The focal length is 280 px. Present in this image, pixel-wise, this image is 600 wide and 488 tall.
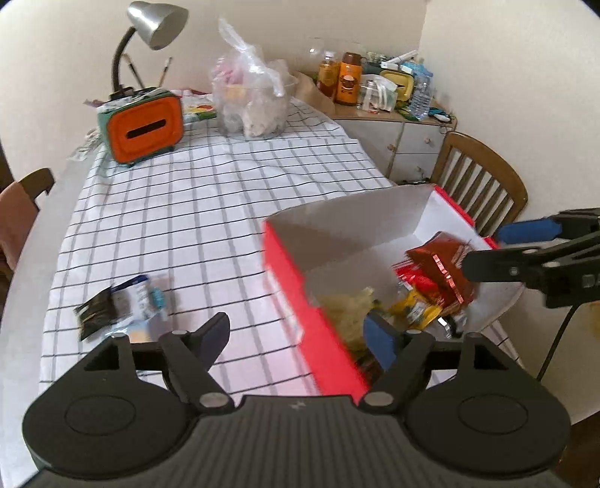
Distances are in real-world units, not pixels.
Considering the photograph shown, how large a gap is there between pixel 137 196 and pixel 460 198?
1138 mm

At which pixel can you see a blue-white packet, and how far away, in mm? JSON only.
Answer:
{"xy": [139, 300], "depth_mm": 311}

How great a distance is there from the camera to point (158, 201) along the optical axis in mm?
473

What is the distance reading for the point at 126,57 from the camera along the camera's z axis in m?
0.43

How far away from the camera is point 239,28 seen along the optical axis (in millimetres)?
733

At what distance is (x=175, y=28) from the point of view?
515 mm

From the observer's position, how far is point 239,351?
0.31m

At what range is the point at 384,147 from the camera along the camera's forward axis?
0.94 meters

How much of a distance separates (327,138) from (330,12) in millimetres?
605

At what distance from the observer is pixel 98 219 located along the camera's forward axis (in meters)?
0.43

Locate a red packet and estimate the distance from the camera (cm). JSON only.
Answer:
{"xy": [443, 270], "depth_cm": 31.0}

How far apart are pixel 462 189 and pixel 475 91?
0.42m

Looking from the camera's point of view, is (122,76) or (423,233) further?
(122,76)

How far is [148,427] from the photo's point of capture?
0.04 m

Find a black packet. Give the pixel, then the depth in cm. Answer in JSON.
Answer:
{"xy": [94, 315], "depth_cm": 27.4}

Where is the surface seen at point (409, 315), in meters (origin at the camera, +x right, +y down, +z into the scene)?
(0.138, 0.081, 0.323)

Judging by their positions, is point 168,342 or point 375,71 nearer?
point 168,342

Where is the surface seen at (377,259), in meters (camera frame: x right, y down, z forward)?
(0.123, 0.015, 0.422)

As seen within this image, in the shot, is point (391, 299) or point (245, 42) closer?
point (391, 299)

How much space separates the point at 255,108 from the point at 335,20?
0.63 m
